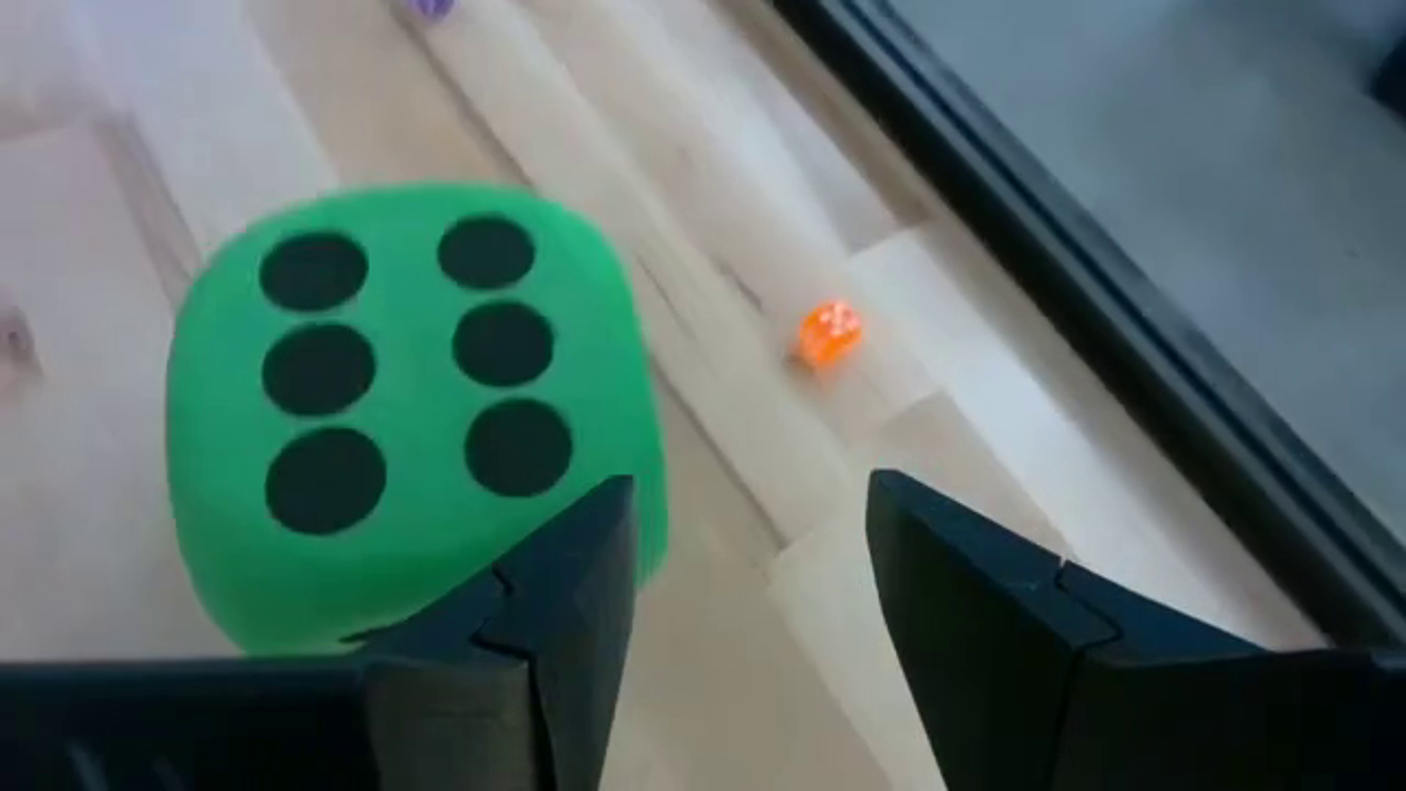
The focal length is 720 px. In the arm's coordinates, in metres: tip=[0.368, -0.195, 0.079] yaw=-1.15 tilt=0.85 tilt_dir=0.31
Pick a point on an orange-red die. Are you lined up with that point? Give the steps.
Orange-red die: at (831, 330)
Spot straight below the gripper: (695, 620)
Gap right in the image ~ 0.039 m
Gap up in the image ~ 0.083 m
Image right, in the arm's axes = (cos(yaw), sin(yaw)) = (cos(-1.15), sin(-1.15)) = (0.408, -0.913)
Image up, in the arm's axes = (-sin(yaw), cos(yaw)) = (0.913, 0.408)
Move = gap right * image right + gap up * image up = 0.039 * (0.408, -0.913) + 0.083 * (0.913, 0.408) = (0.092, -0.002) m
New position = tip + move = (0.368, -0.195) + (0.092, -0.002) = (0.460, -0.197) m
Distance to move = sqrt(0.092**2 + (-0.002)**2) = 0.092 m
Lined up (within 0.02 m)? 0.092 >= 0.02, so no
